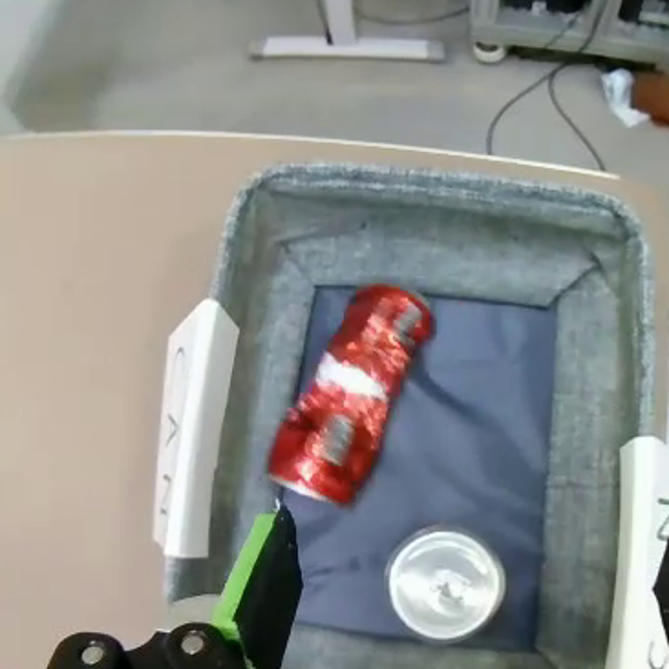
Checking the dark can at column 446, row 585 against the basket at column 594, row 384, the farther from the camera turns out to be the basket.
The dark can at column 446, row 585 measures 5.0 centimeters across.
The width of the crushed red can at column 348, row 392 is 4.8 centimeters.
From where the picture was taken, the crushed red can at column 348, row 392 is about 37.9 centimeters away.
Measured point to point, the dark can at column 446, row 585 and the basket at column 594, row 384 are 16.7 centimeters apart.
